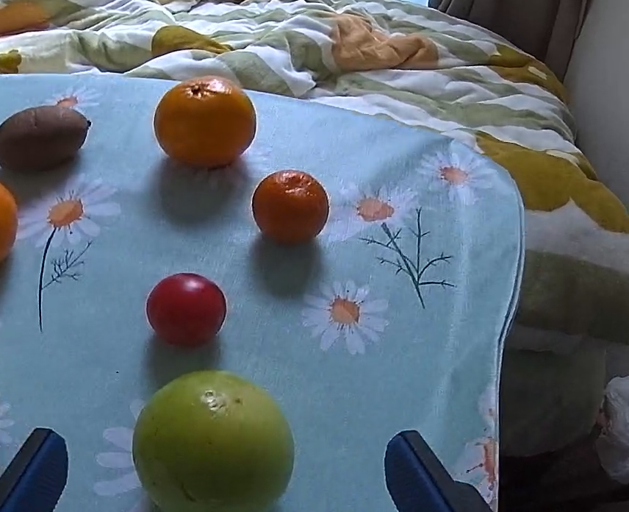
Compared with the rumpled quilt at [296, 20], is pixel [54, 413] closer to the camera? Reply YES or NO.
YES

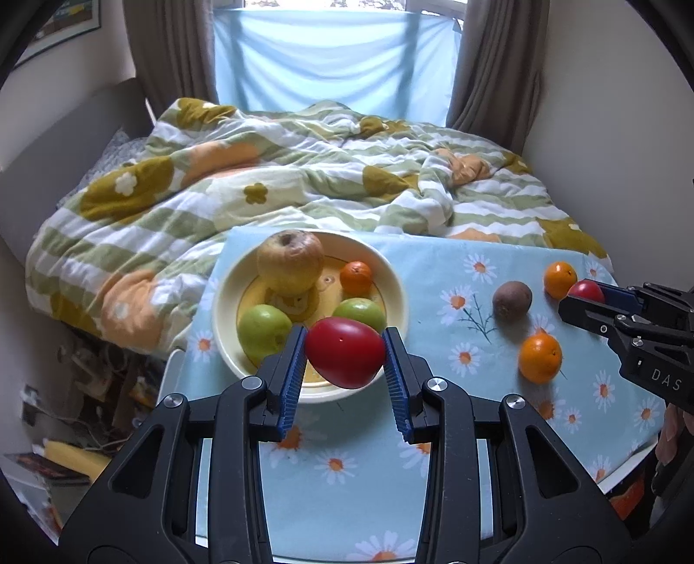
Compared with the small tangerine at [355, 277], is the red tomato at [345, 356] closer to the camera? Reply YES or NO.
YES

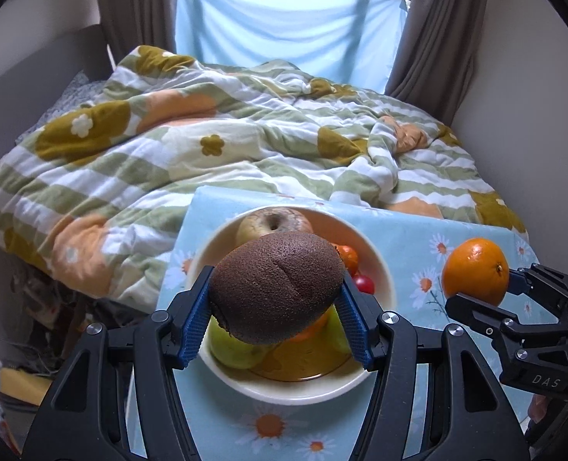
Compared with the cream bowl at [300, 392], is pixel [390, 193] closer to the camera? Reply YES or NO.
NO

